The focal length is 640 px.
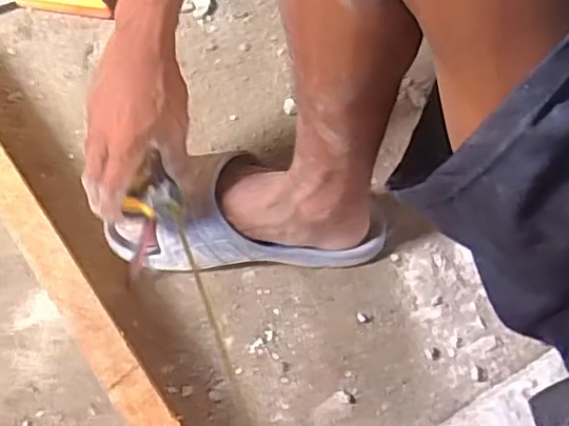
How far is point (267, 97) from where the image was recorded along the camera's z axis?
72.4 centimetres

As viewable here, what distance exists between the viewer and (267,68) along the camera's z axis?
0.74 metres

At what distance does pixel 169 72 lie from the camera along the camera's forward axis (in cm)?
49.7

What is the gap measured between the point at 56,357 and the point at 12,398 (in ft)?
0.17

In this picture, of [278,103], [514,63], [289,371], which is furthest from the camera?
[278,103]

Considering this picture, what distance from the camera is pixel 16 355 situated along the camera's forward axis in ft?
1.97

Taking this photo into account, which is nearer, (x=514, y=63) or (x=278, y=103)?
(x=514, y=63)

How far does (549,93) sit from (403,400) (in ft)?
1.19

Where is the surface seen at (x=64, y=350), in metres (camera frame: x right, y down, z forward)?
(-0.208, 0.128, 0.606)

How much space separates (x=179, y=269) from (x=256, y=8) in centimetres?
34.4

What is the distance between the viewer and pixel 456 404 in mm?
613

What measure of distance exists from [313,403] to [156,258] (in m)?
0.20

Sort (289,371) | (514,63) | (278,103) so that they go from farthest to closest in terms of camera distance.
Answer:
(278,103) > (289,371) > (514,63)

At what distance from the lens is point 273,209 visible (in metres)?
0.58

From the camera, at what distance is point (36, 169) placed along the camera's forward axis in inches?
26.43

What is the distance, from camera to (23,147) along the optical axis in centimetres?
68.1

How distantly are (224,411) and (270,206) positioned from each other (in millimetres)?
192

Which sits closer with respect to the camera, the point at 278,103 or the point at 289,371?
the point at 289,371

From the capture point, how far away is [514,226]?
40.5cm

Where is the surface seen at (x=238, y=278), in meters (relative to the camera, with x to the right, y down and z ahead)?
(-0.047, 0.063, 0.641)

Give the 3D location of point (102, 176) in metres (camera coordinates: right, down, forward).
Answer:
(-0.151, -0.031, 0.519)

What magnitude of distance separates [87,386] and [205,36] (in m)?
0.41
